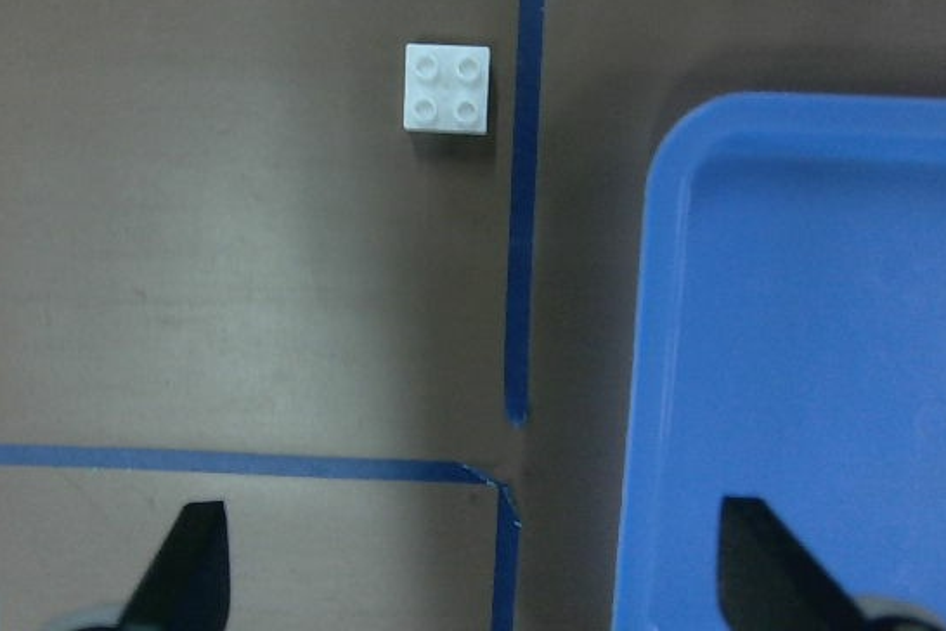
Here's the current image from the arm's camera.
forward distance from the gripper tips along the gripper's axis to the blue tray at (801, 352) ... 16.4 cm
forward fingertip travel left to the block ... 16.3 cm
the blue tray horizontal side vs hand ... right
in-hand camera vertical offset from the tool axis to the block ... up by 9.7 cm
